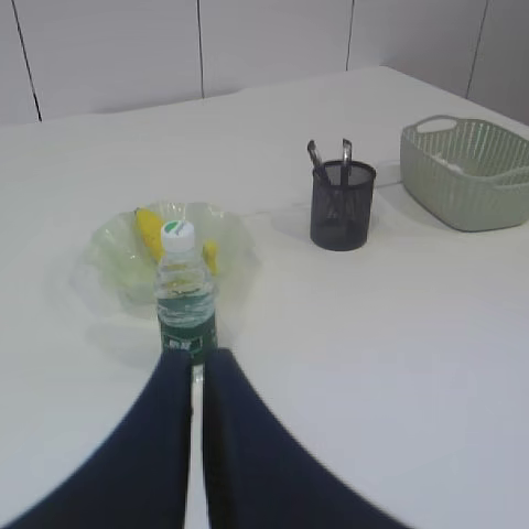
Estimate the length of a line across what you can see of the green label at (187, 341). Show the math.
True size ≈ 5.5 cm
Endpoints: (163, 344), (216, 338)
Apparent size = √((216 - 163)² + (344 - 338)²) = 53 px
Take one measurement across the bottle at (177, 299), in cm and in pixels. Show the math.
True size ≈ 5.4 cm
Endpoints: (158, 300), (213, 299)
Apparent size = √((213 - 158)² + (300 - 299)²) = 55 px
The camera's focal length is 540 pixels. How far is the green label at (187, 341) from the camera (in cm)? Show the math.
Depth = focal length × true size / apparent size = 540 × 5.5 / 53 = 56.0 cm
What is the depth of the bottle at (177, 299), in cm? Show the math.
Depth = focal length × true size / apparent size = 540 × 5.4 / 55 = 53.0 cm
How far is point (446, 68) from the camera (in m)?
1.51
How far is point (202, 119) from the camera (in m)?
1.23
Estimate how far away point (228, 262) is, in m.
0.72
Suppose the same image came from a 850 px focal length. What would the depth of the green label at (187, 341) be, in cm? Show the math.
Depth = focal length × true size / apparent size = 850 × 5.5 / 53 = 88.2 cm
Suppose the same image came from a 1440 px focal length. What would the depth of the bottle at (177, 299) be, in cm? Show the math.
Depth = focal length × true size / apparent size = 1440 × 5.4 / 55 = 141.4 cm
